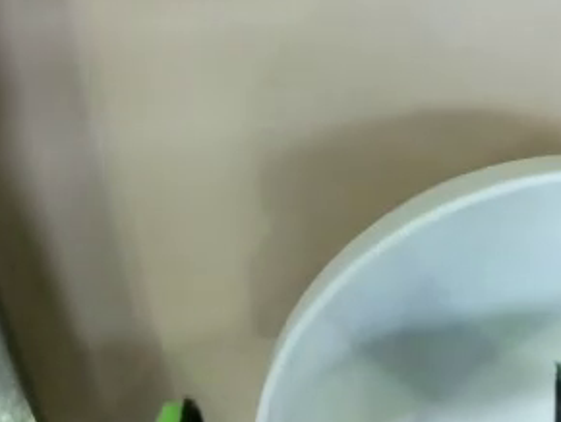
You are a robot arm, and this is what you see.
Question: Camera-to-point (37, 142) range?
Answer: 15.3 centimetres

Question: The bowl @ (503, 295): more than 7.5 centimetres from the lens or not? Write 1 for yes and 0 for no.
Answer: 1

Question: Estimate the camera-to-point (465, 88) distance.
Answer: 14.3 centimetres

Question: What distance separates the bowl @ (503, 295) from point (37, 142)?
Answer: 11.2 centimetres

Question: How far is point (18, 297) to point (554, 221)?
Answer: 12.9 centimetres

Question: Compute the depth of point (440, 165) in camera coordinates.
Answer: 15.0 centimetres

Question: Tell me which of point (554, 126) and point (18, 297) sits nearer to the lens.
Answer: point (554, 126)

